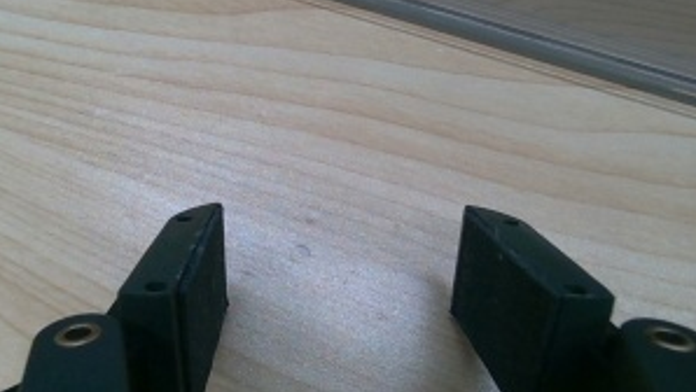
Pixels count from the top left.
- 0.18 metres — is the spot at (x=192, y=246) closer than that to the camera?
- Yep
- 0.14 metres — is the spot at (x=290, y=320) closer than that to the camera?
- Yep
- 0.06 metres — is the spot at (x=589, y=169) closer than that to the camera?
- Nope
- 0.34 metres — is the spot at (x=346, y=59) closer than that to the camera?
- Yep
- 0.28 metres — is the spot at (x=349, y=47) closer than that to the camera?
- Yep
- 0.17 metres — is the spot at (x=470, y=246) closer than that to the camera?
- Yep
